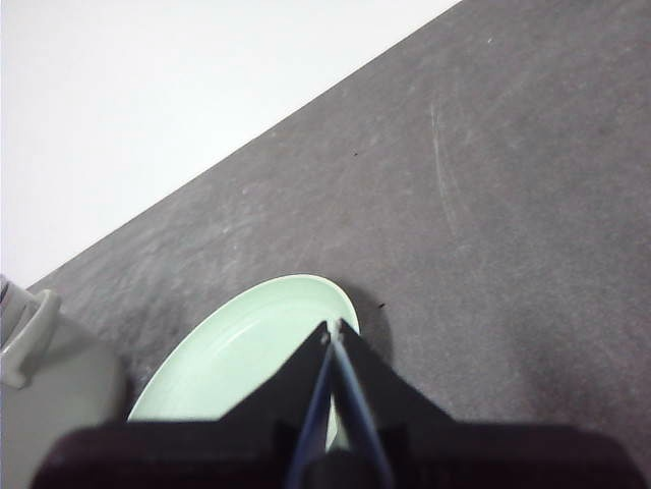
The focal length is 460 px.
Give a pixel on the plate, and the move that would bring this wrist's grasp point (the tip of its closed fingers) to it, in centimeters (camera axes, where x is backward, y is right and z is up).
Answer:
(245, 357), offset (-21.4, -6.6, -6.0)

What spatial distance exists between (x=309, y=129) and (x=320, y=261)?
1.030ft

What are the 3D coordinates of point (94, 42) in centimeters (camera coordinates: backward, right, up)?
(-69.4, -36.1, 30.3)

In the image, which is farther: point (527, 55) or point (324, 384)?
point (527, 55)

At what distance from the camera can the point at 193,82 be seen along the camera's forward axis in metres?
0.731

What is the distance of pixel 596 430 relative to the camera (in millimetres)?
189

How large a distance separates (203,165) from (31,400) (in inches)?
22.23

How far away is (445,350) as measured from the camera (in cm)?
25.7

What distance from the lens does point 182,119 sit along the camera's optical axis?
76.4 cm

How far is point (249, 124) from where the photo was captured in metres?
0.773

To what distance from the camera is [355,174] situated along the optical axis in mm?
469

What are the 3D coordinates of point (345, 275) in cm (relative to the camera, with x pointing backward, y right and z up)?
(-35.8, 0.9, -2.5)

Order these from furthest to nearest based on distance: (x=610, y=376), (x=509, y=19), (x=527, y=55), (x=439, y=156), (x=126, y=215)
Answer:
1. (x=126, y=215)
2. (x=509, y=19)
3. (x=527, y=55)
4. (x=439, y=156)
5. (x=610, y=376)

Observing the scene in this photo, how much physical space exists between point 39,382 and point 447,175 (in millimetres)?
332

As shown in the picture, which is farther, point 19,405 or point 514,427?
point 19,405

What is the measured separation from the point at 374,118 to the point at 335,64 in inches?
8.98

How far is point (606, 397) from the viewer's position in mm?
195

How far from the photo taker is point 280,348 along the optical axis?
33.0 centimetres
